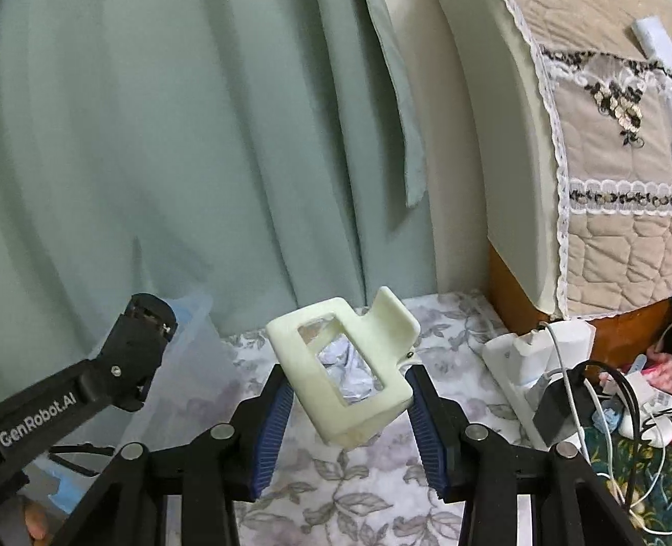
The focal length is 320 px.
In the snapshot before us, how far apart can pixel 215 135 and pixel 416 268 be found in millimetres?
384

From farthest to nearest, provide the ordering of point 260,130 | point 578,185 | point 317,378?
point 260,130, point 578,185, point 317,378

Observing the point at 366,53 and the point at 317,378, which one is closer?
the point at 317,378

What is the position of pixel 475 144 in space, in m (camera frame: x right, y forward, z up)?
(0.193, 0.383, 0.182)

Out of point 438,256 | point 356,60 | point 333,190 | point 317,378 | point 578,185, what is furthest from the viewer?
point 438,256

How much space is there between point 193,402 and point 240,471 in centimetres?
30.6

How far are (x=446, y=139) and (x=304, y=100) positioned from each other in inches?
7.78

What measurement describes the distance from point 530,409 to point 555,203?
0.214 meters

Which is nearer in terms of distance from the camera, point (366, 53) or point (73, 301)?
point (366, 53)

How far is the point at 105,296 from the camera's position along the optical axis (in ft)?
1.507

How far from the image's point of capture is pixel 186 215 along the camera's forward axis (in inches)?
17.16

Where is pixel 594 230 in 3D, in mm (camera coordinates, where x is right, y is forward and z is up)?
(265, 241, 48)

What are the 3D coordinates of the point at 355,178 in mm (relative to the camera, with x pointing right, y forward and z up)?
(26, 410, 126)

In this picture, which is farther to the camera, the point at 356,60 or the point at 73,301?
the point at 73,301

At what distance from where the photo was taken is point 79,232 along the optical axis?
15.85 inches

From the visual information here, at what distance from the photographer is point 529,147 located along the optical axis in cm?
24.8

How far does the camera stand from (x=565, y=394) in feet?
0.652

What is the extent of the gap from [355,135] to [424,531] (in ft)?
1.471

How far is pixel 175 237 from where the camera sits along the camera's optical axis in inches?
17.96

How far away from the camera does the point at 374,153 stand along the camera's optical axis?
1.283 feet

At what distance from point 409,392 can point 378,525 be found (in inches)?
9.45

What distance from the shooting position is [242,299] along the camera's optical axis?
53.7cm

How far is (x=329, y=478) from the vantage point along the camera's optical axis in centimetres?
29.0
